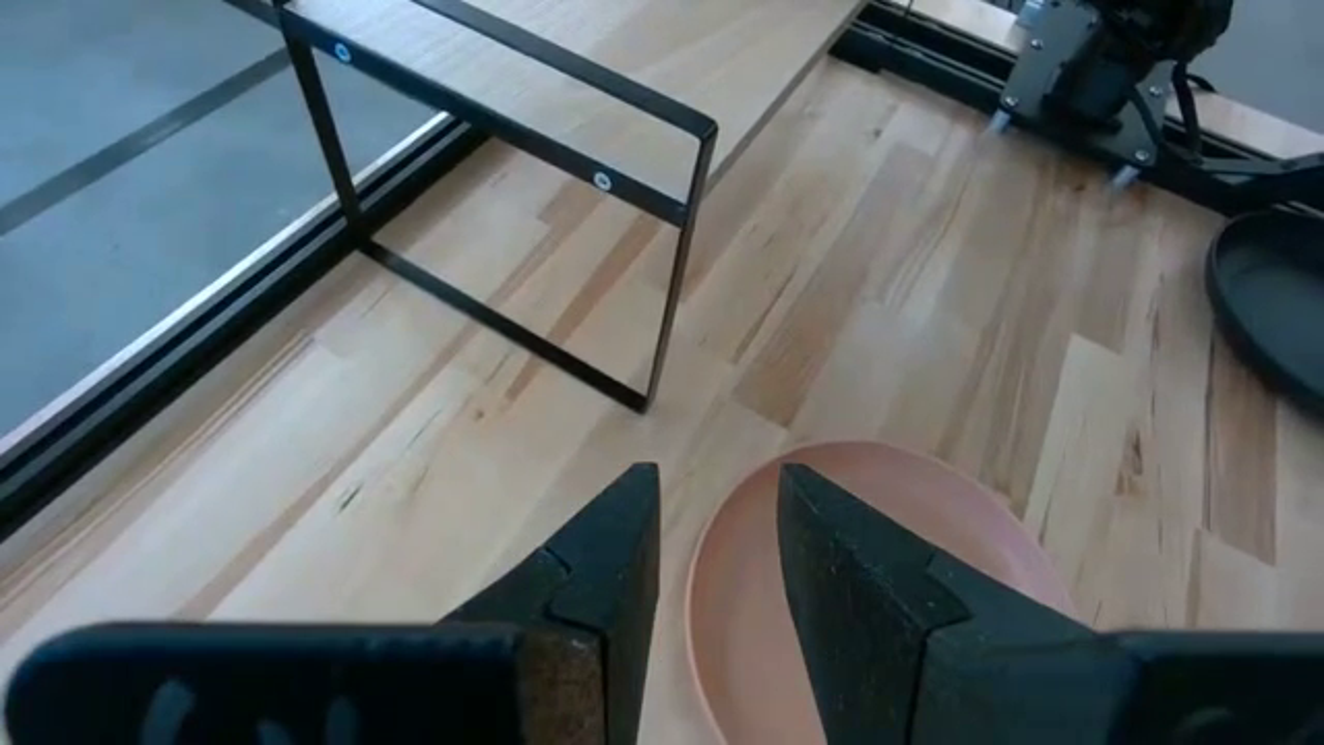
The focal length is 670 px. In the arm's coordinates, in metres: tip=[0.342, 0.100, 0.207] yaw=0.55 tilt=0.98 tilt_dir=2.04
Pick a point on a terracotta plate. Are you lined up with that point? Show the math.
Terracotta plate: at (747, 661)
Where the gripper would land if it went straight down: (634, 720)
Offset right in the picture ≈ 0.051 m
Offset up in the picture ≈ 0.025 m
Picture right, in the arm's axes = (cos(yaw), sin(yaw)) = (cos(0.55), sin(0.55)) = (0.853, 0.523)
Picture up, in the arm's axes = (-sin(yaw), cos(yaw)) = (-0.523, 0.853)
Move = offset right * picture right + offset up * picture up = 0.051 * (0.853, 0.523) + 0.025 * (-0.523, 0.853) = (0.030, 0.048) m
Goal = tip + move = (0.342, 0.100) + (0.030, 0.048) = (0.372, 0.148) m
Distance to move = sqrt(0.030^2 + 0.048^2) = 0.057 m
Lined up (within 0.02 m)? 0.057 >= 0.02, so no
